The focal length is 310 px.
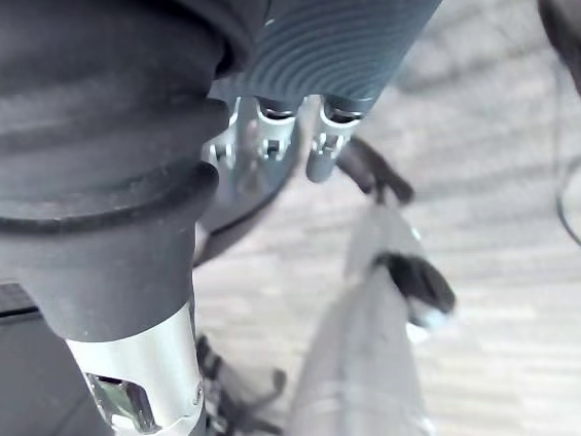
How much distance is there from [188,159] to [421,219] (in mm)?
704

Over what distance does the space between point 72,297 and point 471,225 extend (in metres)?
0.743

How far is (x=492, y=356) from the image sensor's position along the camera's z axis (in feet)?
2.880

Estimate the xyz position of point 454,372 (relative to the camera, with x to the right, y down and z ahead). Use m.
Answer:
(0.491, 0.468, 0.955)

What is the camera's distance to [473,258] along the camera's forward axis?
71.9 cm

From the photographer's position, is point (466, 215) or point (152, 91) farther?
point (466, 215)

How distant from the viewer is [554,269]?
67.6cm

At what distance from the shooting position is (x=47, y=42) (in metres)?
0.034

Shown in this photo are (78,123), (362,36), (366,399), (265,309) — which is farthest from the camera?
(265,309)

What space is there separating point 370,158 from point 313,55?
594 millimetres

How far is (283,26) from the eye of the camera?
0.069 metres

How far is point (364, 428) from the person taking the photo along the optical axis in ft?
0.826

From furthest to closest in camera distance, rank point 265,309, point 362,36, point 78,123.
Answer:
1. point 265,309
2. point 362,36
3. point 78,123

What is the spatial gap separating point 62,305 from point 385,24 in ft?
0.350

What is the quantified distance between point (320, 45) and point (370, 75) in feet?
0.108

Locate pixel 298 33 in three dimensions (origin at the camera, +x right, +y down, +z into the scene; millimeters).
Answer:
(2, -44, 74)

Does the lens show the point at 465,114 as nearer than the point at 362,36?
No

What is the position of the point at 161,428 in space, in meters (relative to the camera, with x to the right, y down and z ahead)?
(-0.060, 0.098, 0.140)

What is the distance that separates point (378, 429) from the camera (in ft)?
0.830

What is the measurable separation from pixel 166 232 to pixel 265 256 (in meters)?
0.864

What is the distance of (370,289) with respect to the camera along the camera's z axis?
0.383 metres

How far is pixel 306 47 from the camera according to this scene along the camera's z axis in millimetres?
83
